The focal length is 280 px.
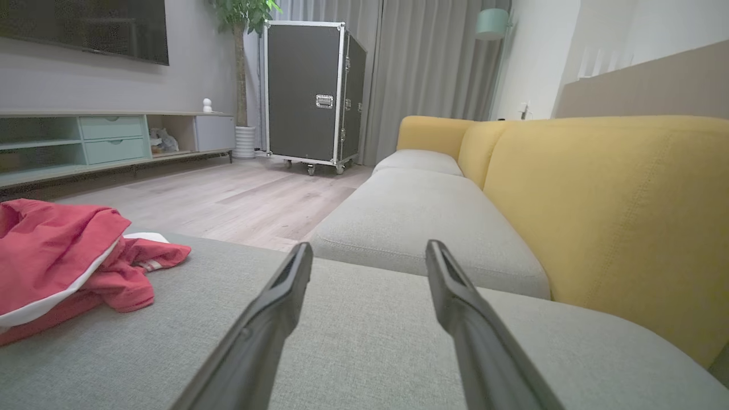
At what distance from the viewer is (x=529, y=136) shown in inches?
39.52

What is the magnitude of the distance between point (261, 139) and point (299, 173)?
1.327 metres

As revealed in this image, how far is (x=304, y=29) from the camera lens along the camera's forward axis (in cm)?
233.3

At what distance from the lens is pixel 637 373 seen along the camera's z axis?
0.978 ft

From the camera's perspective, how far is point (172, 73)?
245.3cm

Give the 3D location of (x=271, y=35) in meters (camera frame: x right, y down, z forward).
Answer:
(-0.809, -1.669, 2.400)

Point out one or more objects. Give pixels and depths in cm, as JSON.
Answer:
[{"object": "black wheeled case", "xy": [313, 90], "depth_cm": 249.0}, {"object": "low cabinet", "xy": [114, 139], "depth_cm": 179.3}, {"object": "garment", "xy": [63, 255], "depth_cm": 28.2}]

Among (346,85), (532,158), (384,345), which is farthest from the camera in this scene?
(346,85)

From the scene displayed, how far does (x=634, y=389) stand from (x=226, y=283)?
47.7 cm

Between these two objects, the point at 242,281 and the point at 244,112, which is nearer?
the point at 242,281

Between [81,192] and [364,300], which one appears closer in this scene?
[364,300]

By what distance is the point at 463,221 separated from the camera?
764 mm

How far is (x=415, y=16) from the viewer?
10.183 feet

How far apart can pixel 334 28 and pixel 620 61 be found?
6.493 ft

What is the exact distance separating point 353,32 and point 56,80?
9.134 ft

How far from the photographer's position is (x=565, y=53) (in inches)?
57.38

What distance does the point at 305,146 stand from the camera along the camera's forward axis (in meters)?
2.681

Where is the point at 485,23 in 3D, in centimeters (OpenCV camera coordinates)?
(112.3, -190.6, 255.5)
